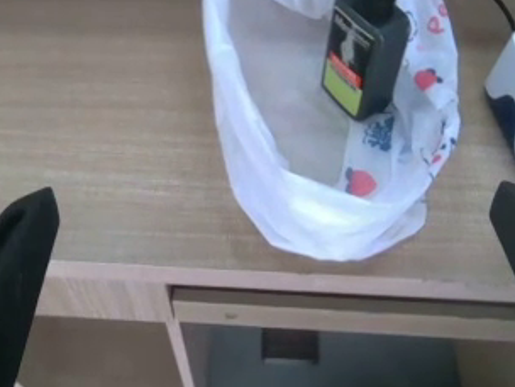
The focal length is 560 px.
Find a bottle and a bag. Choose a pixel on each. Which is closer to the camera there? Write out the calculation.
Bottle: pixel (368, 26), depth ~ 41.9 cm
Bag: pixel (315, 213), depth ~ 34.9 cm
Comparison: 34.9 < 41.9
Answer: bag
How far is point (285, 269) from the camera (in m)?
0.413
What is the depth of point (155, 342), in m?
0.976
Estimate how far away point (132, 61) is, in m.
0.535
